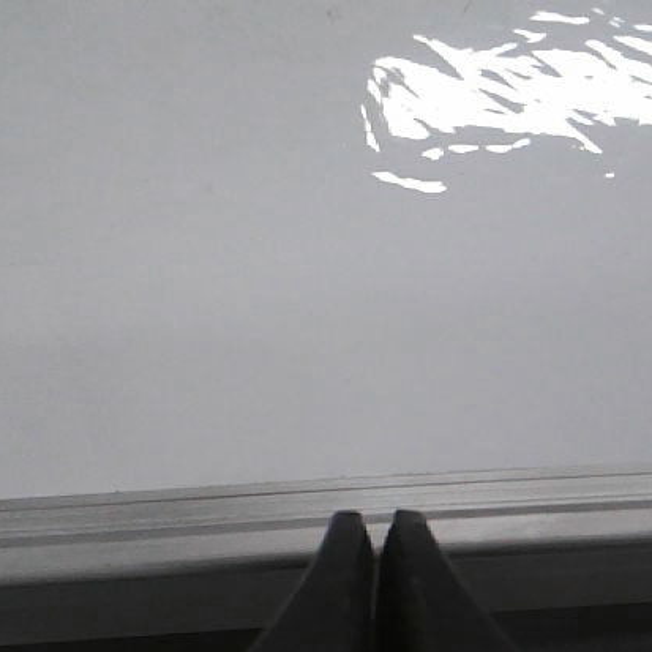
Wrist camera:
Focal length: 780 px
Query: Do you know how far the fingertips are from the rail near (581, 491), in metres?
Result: 0.088m
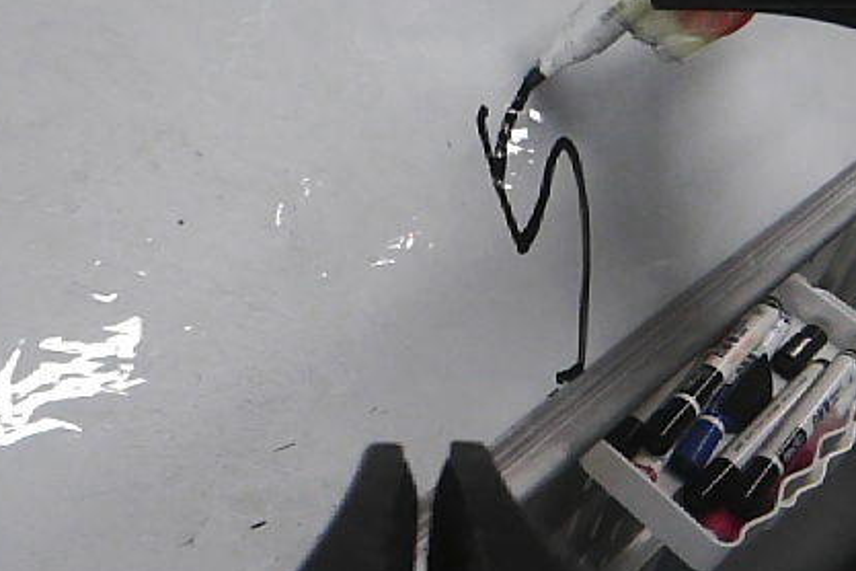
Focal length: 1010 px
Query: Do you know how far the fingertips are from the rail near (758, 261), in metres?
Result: 0.292m
